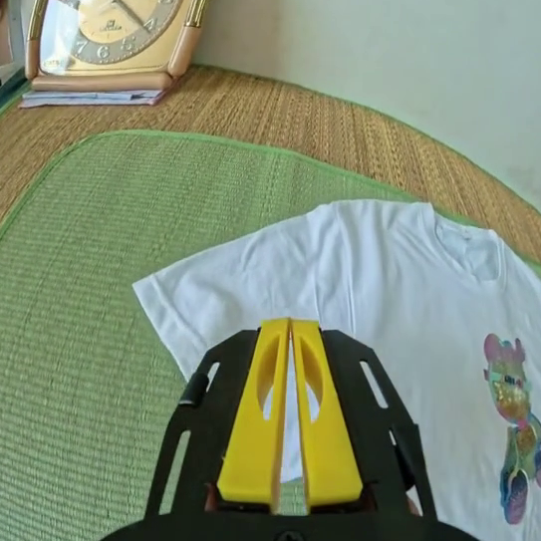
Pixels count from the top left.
<question>What is the distance between the camera and point <108, 416> (inches)?</question>
<answer>The camera is 6.6 inches from point <108, 416>.</answer>
<question>What is the distance between the camera and point <146, 354> (inches)?</question>
<answer>The camera is 7.9 inches from point <146, 354>.</answer>
<question>What is the distance between the camera and point <249, 150> (inches)?</question>
<answer>The camera is 13.9 inches from point <249, 150>.</answer>
<question>What is the distance between the camera and point <172, 282> (inches)?</question>
<answer>The camera is 9.3 inches from point <172, 282>.</answer>
<question>What is the distance between the camera and point <500, 226> (inches)?</question>
<answer>The camera is 17.4 inches from point <500, 226>.</answer>
<question>What is the distance between the camera and point <492, 495> (inches)?</question>
<answer>The camera is 6.6 inches from point <492, 495>.</answer>
<question>From this vantage point, how far off is point <192, 246> (inches)?</question>
<answer>10.2 inches, roughly.</answer>
<question>What's the 3D distance point <500, 226> to point <192, 246> (inches)?</question>
<answer>It's about 21.8 inches.</answer>
